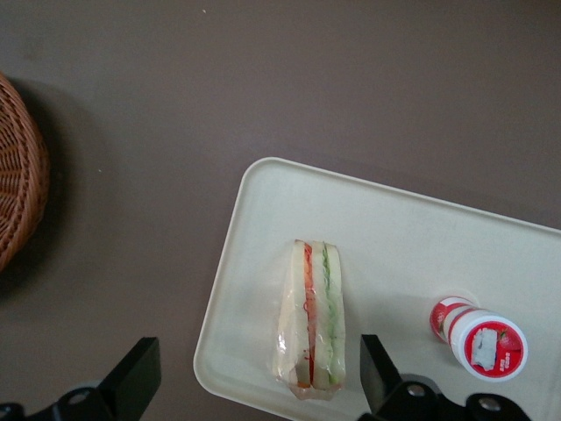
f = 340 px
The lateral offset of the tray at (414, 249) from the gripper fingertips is 15.1 centimeters right.
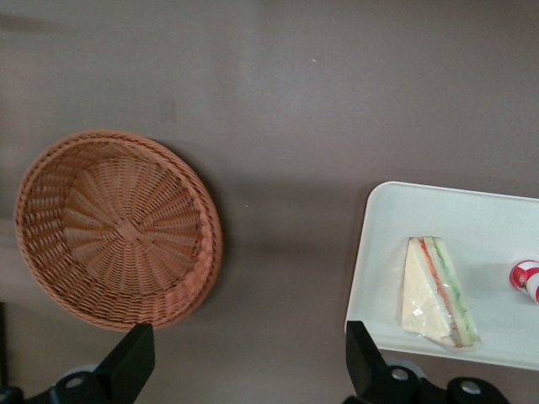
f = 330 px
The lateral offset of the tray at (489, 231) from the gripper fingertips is 32.8 centimeters right.
